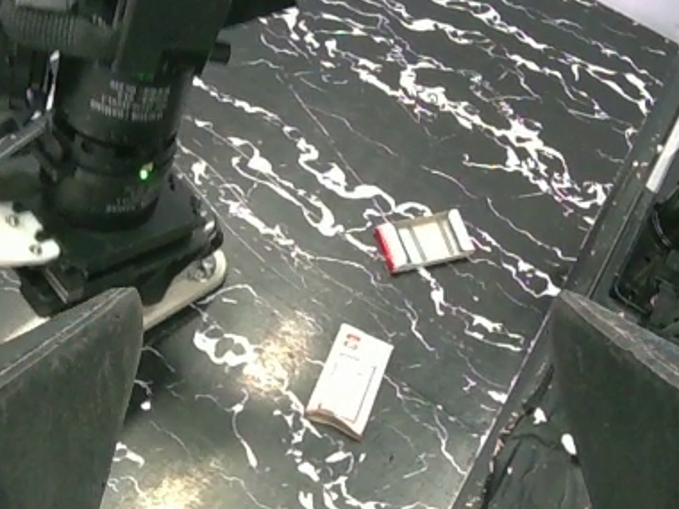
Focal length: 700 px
The depth of point (472, 449) is 47.3cm.
The Euclidean distance from point (613, 445) to point (472, 449) measures 37.3cm.
The real-world distance between point (83, 93) and point (492, 350) is approximately 34.2cm.
Seen from the camera, point (83, 93) lies at a depth of 28.4cm.
In this photo, of point (613, 445) and point (172, 299), the more distant one is point (172, 299).
Weighing point (13, 254) against point (492, 350) for camera distance, the nearer is point (13, 254).
The camera sees point (261, 2) at a depth of 25.1cm.
